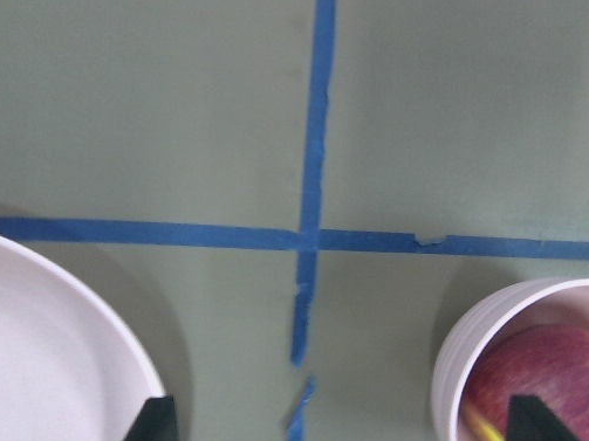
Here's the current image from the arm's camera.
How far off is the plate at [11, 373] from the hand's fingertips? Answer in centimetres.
15.4
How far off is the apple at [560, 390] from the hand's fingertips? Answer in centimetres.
13.2
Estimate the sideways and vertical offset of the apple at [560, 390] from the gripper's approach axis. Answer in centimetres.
right 10.1, down 2.8
